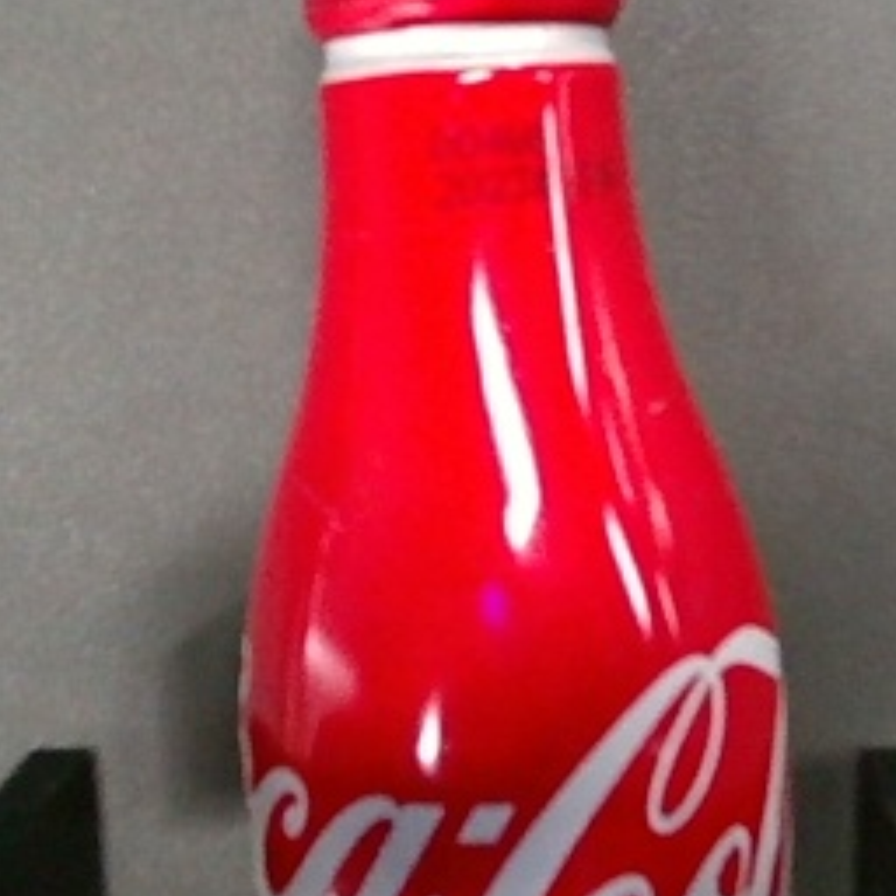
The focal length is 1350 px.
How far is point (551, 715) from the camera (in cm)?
10.5
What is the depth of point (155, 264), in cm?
15.0
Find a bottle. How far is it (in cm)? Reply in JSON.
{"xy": [519, 719], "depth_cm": 10.5}
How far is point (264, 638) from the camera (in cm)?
11.7
